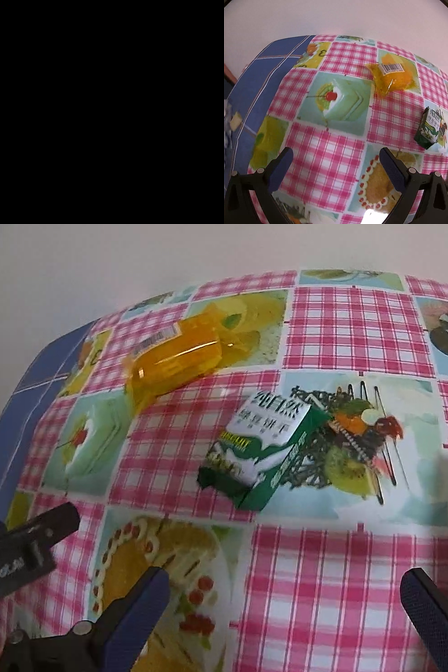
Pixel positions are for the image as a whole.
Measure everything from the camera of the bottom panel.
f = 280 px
(1) Measure how far point (230, 638) and point (237, 456) are from each other.
1. 14 mm
2. 104 mm
3. 54 mm
4. 28 mm
Solution: 2.
(2) Does the gap between the lens and the green biscuit box at (260, 453) exceed 120 mm?
1. Yes
2. No
Solution: 1.
(3) How far is point (133, 364) from point (215, 414)?
1. 377 mm
2. 177 mm
3. 83 mm
4. 805 mm
Solution: 3.
(4) How long would a straight line from the green biscuit box at (260, 453) to point (278, 359) be?
1. 75 mm
2. 106 mm
Solution: 2.
(5) I want to know how far point (278, 359) is from the camera.
1. 221 mm
2. 138 mm
3. 53 mm
4. 86 mm
Solution: 1.
(6) So how far away from us is point (215, 414) in this picture?
1. 214 mm
2. 111 mm
3. 414 mm
4. 57 mm
Solution: 1.
(7) What distance is point (232, 422) from the camera at?
1. 23 mm
2. 88 mm
3. 171 mm
4. 45 mm
Solution: 3.
